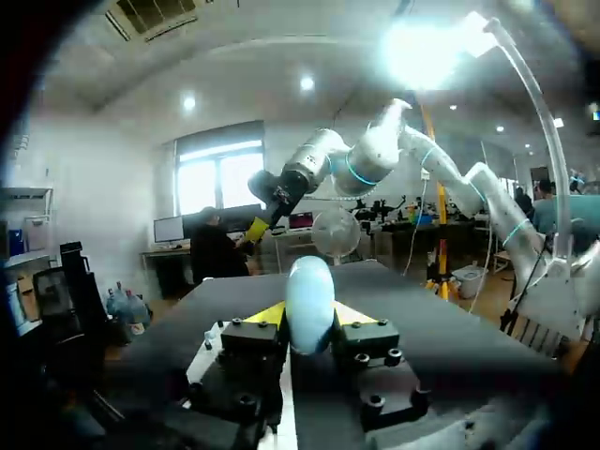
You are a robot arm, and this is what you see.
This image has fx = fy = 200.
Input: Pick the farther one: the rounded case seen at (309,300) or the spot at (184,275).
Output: The spot at (184,275).
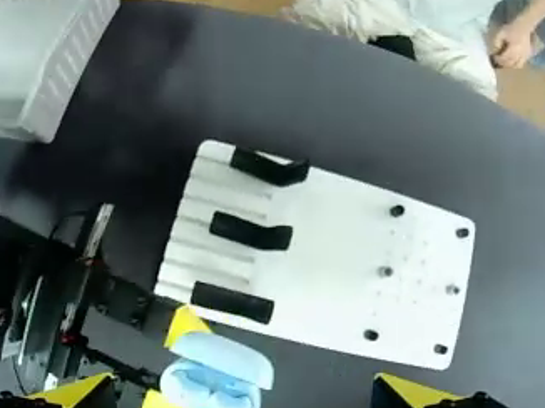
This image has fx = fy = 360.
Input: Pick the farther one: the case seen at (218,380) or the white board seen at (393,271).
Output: The white board.
